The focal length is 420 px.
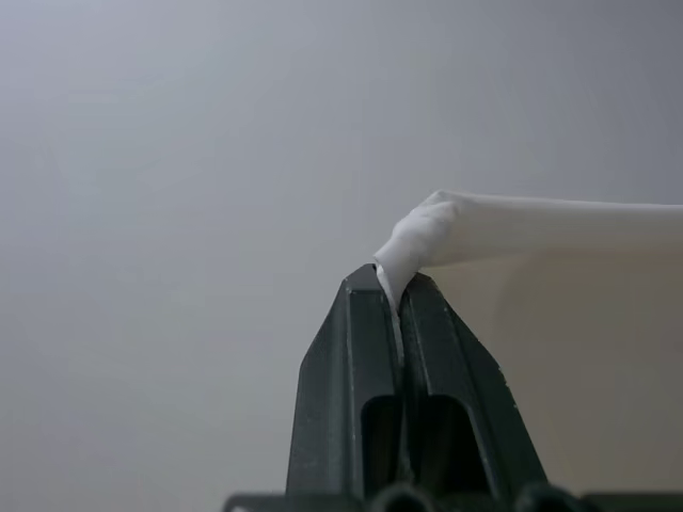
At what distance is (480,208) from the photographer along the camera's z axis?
3.64 inches

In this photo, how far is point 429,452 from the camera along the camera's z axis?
6.6 centimetres

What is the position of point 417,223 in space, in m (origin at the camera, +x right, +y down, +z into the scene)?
(0.016, -0.007, 0.088)

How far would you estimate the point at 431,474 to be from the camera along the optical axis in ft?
0.218

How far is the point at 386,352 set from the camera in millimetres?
66

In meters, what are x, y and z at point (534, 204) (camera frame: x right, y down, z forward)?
(0.043, -0.012, 0.095)

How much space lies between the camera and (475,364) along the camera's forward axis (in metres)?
0.069

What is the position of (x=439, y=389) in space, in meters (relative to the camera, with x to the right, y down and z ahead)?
(0.014, 0.020, 0.063)

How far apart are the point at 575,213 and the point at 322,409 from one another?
2.85 inches

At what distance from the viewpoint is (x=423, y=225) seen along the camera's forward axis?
8.7 cm

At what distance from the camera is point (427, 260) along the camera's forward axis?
0.087 meters

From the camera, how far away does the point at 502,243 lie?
3.72 inches

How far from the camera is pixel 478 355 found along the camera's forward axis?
0.232 ft
